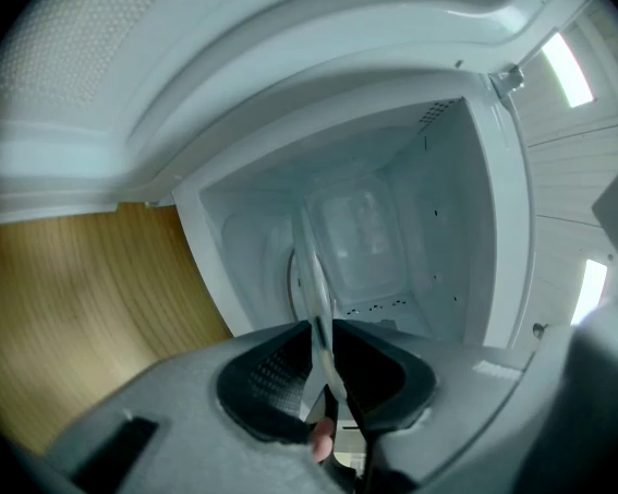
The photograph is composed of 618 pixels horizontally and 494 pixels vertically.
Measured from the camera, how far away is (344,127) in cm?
7.3

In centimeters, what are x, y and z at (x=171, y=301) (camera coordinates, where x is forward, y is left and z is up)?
(10.5, 10.6, -4.3)

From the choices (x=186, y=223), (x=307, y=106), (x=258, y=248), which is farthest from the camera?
(x=258, y=248)

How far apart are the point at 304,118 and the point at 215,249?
9.7cm

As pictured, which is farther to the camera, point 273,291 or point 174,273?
point 273,291

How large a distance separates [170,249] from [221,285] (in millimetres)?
54

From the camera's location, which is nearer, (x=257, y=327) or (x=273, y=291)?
(x=257, y=327)

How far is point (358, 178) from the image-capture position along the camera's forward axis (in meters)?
0.304

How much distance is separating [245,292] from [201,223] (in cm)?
6.1

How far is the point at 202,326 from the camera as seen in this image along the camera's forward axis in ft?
0.399

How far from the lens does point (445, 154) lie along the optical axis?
9.1cm

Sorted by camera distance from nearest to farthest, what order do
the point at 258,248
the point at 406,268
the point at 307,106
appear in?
the point at 307,106 → the point at 258,248 → the point at 406,268

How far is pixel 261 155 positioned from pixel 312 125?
0.104ft

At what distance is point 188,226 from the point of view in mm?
105

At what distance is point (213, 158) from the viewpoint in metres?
0.078

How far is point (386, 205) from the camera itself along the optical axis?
30.5 centimetres

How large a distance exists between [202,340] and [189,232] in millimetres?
90

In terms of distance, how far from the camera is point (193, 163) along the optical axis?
0.073m

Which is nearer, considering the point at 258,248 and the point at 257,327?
the point at 257,327

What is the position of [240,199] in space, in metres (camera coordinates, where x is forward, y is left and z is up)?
(0.137, 0.061, 0.042)

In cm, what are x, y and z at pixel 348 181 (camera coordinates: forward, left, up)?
(31.2, -7.9, 13.2)

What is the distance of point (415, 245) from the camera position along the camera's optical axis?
0.258 meters

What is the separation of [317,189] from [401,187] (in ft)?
0.532
